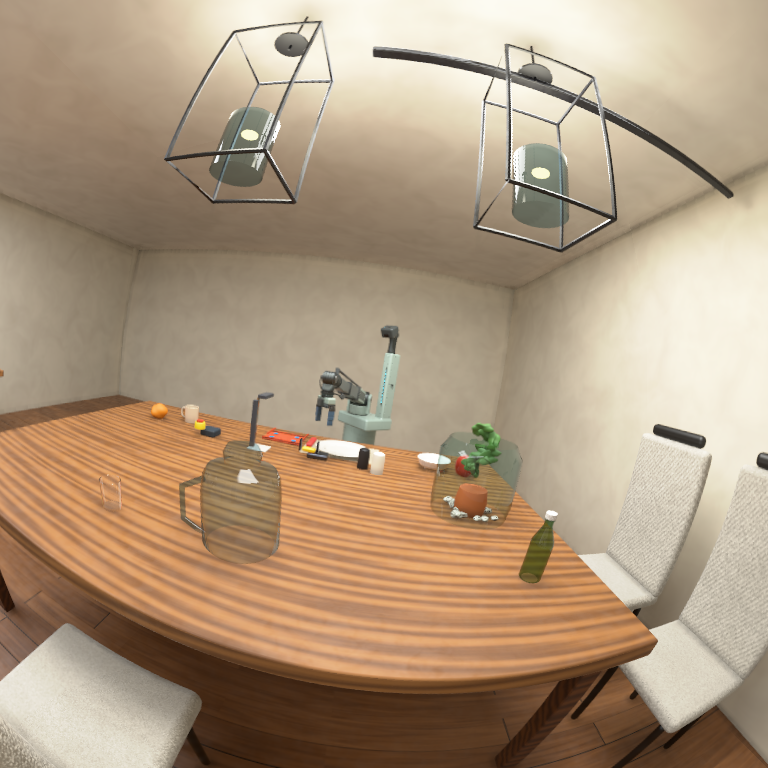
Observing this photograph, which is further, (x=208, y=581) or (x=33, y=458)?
(x=33, y=458)

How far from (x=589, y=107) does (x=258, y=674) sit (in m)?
2.661

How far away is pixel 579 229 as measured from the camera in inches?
93.21

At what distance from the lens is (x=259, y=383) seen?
16.217 ft

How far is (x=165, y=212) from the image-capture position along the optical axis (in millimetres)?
3106

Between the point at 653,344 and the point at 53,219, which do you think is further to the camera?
the point at 53,219

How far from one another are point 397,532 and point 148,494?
823 millimetres

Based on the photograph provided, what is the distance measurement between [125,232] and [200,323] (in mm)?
2031

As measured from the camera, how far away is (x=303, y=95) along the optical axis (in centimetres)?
134.9

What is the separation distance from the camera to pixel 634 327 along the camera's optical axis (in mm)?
2040

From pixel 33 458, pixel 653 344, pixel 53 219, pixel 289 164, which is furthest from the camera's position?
pixel 53 219

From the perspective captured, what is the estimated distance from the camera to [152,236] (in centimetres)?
401.5

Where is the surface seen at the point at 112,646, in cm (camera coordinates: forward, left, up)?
(76.1, 114.7, -110.9)

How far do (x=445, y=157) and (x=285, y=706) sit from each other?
304.1 cm

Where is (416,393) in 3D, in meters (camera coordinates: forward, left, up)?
(4.958, -0.482, -0.141)

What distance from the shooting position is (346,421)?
2.610 m

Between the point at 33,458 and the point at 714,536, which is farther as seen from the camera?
the point at 714,536

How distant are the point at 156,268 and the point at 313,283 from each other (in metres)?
3.051

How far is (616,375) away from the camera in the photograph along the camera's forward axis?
223.1 cm

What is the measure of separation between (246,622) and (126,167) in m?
3.480

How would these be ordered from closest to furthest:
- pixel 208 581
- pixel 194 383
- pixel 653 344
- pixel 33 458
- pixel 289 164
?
pixel 208 581 → pixel 33 458 → pixel 653 344 → pixel 289 164 → pixel 194 383

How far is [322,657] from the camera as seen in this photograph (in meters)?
0.452

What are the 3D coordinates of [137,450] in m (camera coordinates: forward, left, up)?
(1.156, 1.064, -0.287)
